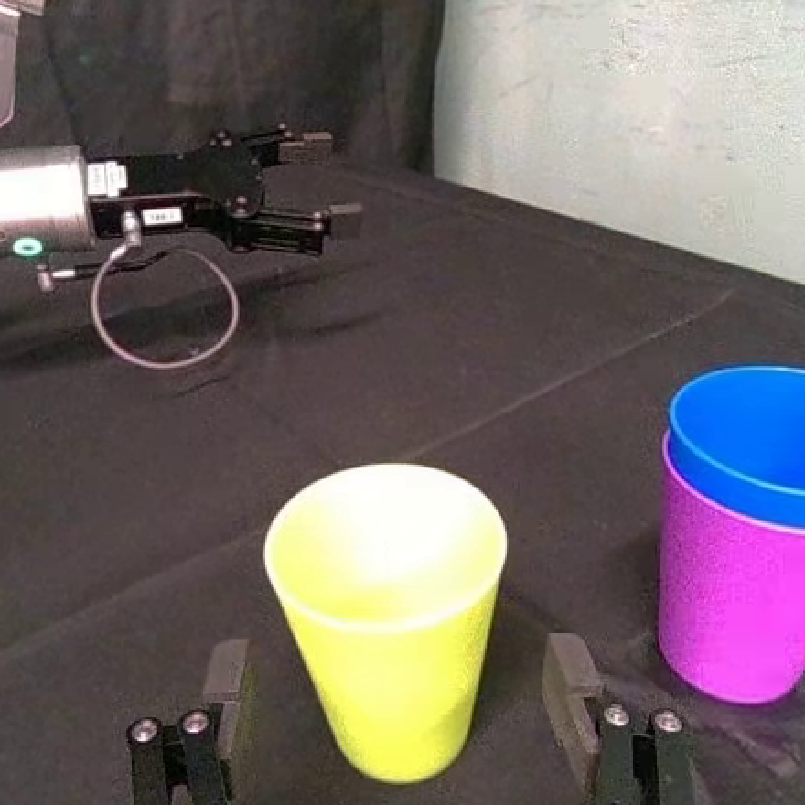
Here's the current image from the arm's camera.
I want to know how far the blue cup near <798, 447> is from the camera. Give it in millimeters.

Around 227mm.

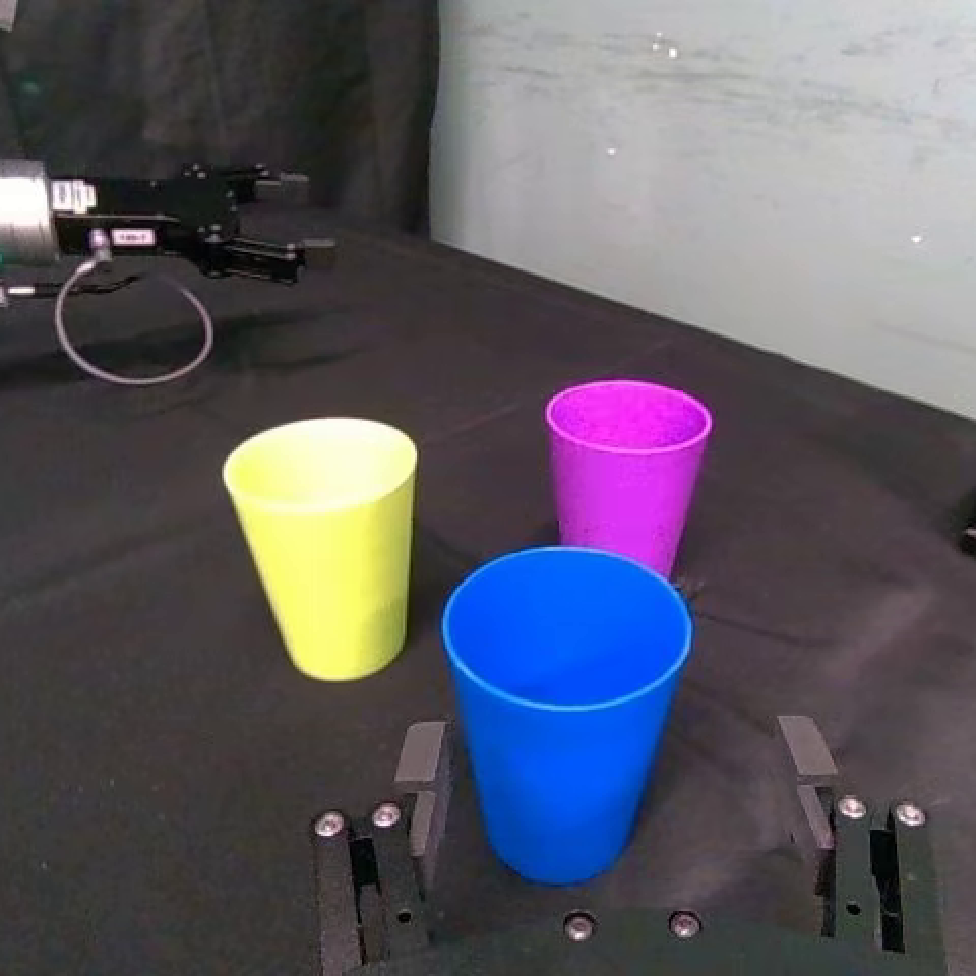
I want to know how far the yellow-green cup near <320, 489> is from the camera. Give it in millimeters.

Around 300mm.

